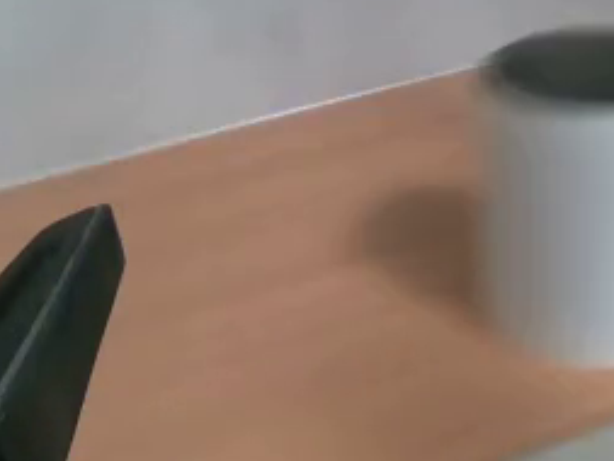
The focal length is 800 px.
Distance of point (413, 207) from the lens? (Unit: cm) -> 77.9
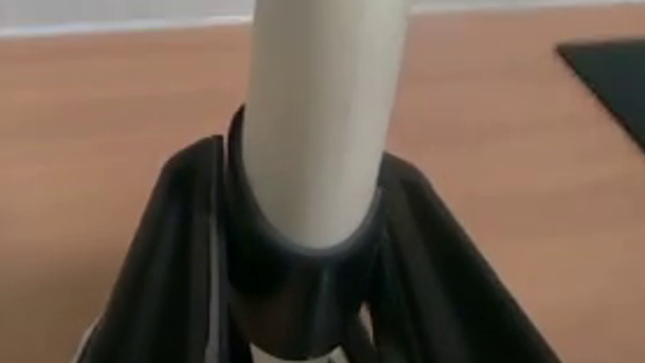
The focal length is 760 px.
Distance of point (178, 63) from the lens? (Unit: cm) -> 61.9
